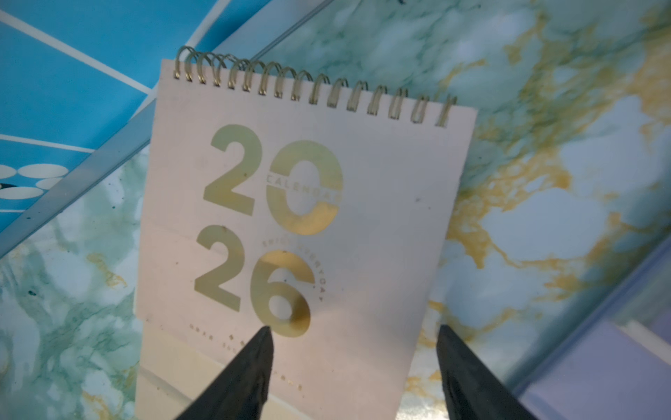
Centering the claw on the peach calendar located at (x=309, y=218) means moving it 1.8 cm to the left and 3.8 cm up.
The approach-axis offset between the TCP and the peach calendar located at (x=309, y=218) is 2.5 cm.
